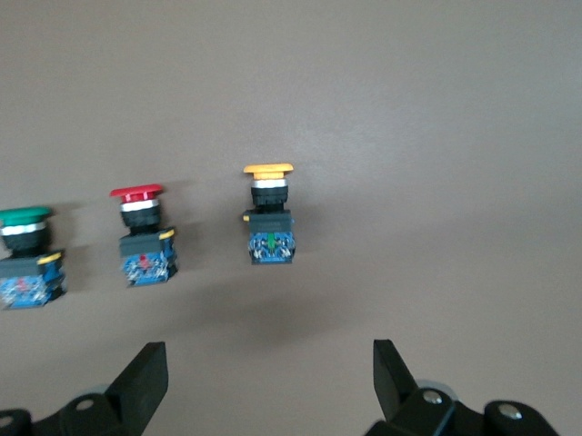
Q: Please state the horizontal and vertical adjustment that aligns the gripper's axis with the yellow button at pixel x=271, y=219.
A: You'd move 5 millimetres left and 46 millimetres up.
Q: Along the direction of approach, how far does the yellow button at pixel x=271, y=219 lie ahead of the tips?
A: Something like 125 millimetres.
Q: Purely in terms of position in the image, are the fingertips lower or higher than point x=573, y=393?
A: The fingertips are higher in the image.
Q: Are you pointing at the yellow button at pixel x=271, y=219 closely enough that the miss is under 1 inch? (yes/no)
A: No
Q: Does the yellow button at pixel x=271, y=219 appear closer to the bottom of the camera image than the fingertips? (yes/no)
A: No.
